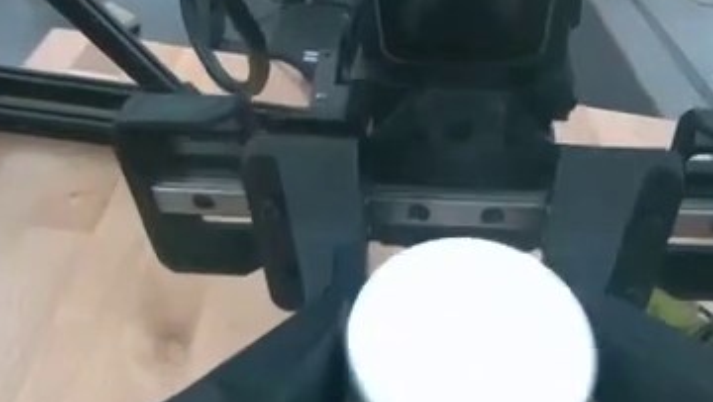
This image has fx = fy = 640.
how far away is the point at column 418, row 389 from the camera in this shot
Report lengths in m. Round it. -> 0.08 m.
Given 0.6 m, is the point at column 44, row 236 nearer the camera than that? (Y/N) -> Y.
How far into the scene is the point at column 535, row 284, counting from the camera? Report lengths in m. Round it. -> 0.09 m.
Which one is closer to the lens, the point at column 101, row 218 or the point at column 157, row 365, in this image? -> The point at column 157, row 365.
